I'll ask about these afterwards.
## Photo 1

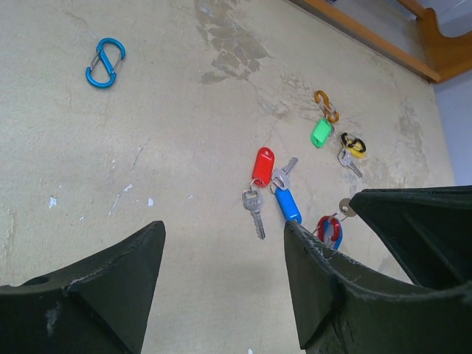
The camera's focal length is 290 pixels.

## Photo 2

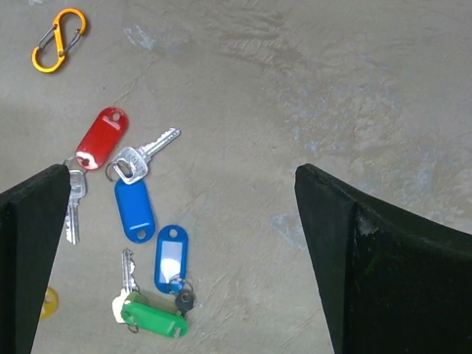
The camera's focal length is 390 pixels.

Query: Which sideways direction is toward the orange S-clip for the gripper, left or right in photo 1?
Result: Right
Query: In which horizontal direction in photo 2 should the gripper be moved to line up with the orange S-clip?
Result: Left
